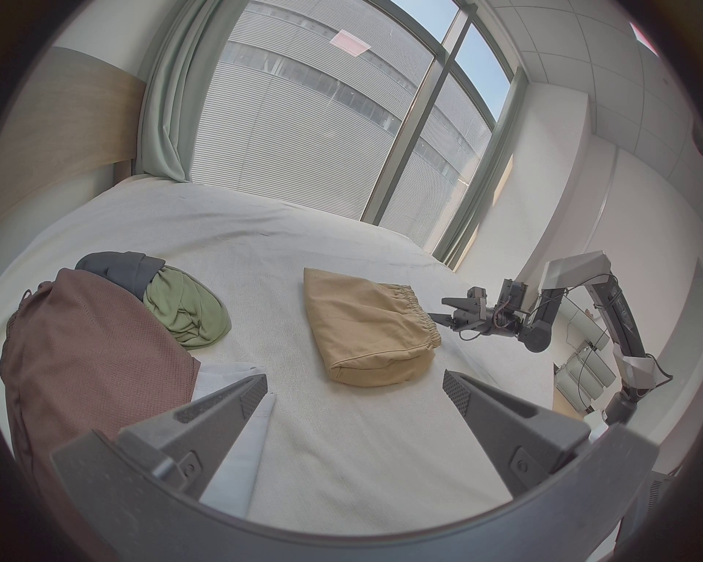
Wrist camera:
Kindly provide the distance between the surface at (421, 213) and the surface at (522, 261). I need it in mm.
around 1110 millimeters
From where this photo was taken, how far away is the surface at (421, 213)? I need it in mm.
around 1665 millimeters
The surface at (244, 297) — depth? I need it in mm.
around 298 millimeters
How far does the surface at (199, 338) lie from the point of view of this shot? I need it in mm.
around 193 millimeters
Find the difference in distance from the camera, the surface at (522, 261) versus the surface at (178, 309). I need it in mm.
around 1244 millimeters
